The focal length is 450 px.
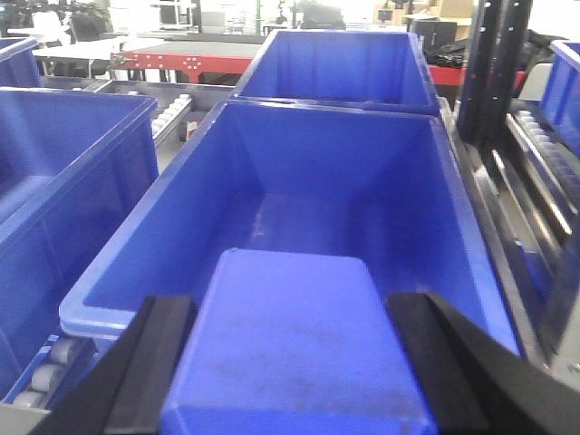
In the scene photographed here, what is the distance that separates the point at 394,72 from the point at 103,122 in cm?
69.6

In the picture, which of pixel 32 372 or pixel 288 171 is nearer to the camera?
pixel 32 372

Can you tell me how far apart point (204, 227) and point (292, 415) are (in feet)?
1.980

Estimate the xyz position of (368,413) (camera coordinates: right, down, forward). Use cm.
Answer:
(1.1, 3.1, 6.6)

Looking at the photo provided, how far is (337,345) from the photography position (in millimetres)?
81

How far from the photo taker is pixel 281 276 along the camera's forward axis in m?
0.100

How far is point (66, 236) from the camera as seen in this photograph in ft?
1.793

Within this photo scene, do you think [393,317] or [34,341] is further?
[34,341]

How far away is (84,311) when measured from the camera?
0.362 m

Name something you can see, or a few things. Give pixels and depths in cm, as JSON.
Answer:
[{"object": "dark upright post", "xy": [497, 62], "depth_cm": 95.0}, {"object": "open blue bin", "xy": [335, 200], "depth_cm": 77.4}]

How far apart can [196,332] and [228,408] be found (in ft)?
0.066

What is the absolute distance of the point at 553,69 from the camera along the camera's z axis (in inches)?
40.62

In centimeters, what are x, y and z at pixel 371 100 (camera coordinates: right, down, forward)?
(20.5, -26.2, 114.6)

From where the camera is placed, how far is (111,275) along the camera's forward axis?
16.30 inches

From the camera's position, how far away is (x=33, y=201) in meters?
0.485

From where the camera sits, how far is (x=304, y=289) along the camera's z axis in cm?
9.6

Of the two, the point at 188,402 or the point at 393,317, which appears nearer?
the point at 188,402

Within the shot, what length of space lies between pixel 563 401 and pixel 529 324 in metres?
0.526
